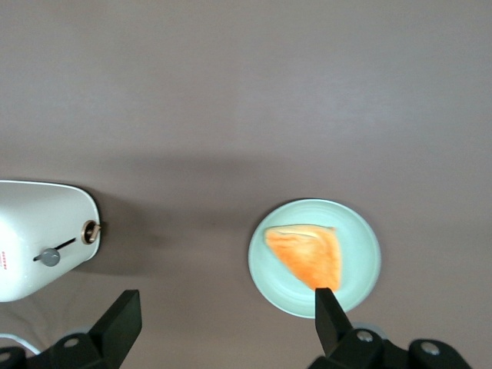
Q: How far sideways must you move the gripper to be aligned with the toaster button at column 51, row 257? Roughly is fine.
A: 24 centimetres to the left.
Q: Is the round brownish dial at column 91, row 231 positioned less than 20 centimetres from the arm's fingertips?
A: No.
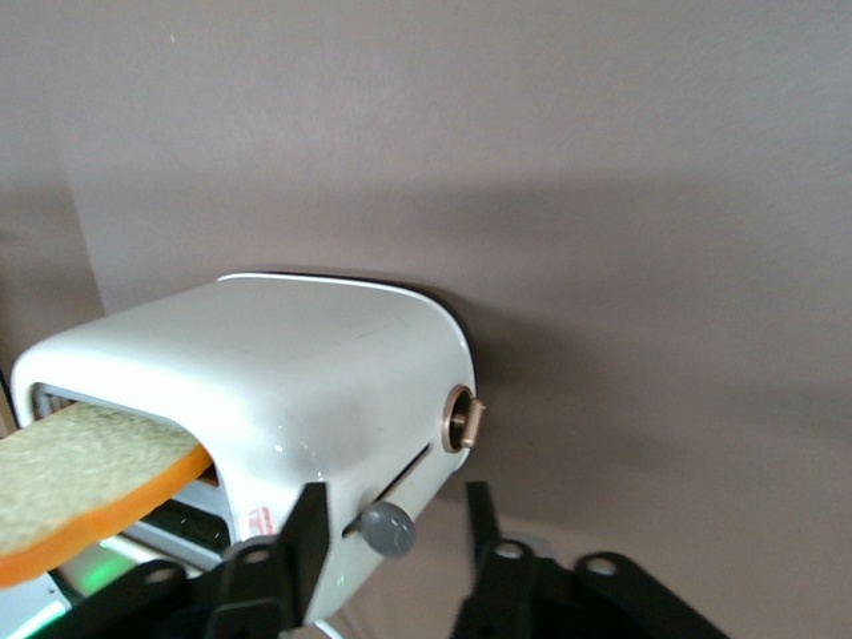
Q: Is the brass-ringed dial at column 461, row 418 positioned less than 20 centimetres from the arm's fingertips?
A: Yes.
